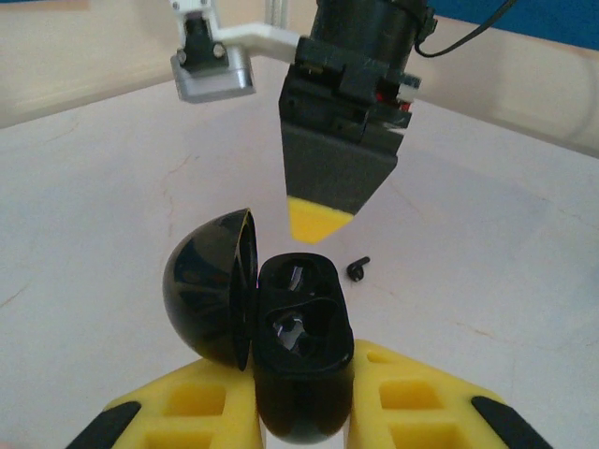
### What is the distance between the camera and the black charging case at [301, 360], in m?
About 0.066 meters.

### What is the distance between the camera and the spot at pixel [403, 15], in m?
About 0.183 meters.

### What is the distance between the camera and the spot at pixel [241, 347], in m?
About 0.070 meters.

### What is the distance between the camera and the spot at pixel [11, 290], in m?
About 0.284 meters.

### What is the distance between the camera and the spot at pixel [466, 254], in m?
About 0.359 meters.

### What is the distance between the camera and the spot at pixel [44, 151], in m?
About 0.435 meters.

